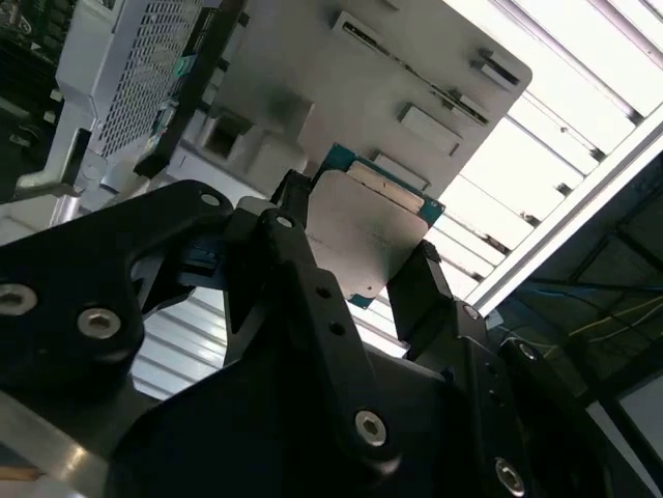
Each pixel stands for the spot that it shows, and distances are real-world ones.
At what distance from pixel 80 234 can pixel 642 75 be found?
1.393 feet

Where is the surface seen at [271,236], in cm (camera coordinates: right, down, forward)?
(-1.5, -0.3, 10.4)

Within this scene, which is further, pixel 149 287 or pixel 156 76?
pixel 156 76

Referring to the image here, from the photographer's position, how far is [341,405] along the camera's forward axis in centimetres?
6.4

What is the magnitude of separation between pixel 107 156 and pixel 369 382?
0.815ft

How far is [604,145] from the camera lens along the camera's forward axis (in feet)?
1.196

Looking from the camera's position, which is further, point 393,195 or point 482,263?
point 482,263

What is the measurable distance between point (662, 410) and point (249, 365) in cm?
145.8

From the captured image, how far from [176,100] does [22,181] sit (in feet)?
0.462

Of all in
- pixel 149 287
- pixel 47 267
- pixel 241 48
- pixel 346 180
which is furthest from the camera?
pixel 241 48

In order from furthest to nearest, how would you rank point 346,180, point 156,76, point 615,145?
point 615,145
point 156,76
point 346,180

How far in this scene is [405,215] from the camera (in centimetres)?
14.2

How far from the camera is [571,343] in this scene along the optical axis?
1.472 metres

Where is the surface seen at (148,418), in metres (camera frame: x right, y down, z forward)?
(-0.027, 0.025, 0.060)

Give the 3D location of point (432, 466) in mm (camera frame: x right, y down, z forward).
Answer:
(18, 38, 71)

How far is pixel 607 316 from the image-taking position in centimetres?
142.5

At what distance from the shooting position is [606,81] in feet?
1.111

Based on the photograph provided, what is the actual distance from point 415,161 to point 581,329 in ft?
4.626

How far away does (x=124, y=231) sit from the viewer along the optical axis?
3.29 inches

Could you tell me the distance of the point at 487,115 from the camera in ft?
1.065

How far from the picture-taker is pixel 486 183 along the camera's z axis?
383 mm

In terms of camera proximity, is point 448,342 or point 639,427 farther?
point 639,427

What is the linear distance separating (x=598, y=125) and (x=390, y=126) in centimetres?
18.4
